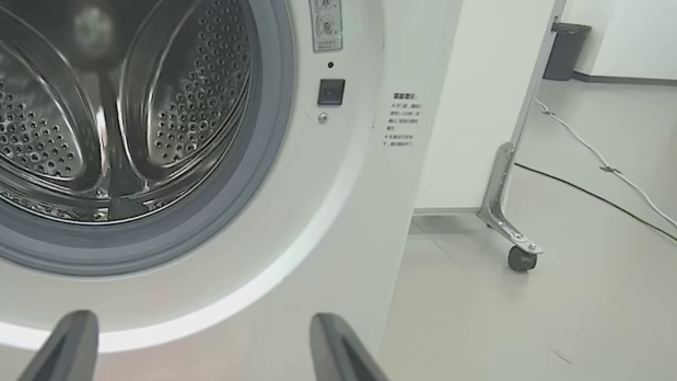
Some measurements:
How far away does the spot at 91,253 sit from the point where this was shot? No need to be exact. 44 centimeters
Seen from the camera, which is farther off, the spot at 237,300 or the spot at 434,197? the spot at 434,197
Estimate the camera's range to the spot at 538,357. No need to be exact. 96 centimeters
For the spot at 319,255 and the spot at 618,20, which is farther from the camera? the spot at 618,20
Depth estimate for the spot at 581,133, please. No need to be exact. 247 centimeters
